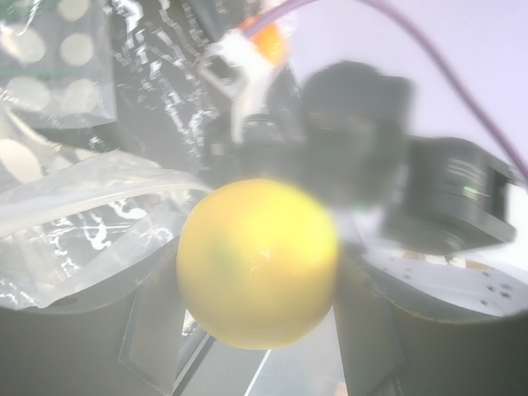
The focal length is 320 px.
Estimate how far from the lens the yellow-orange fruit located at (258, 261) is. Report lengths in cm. 10.3
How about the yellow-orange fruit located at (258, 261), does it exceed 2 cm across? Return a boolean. True
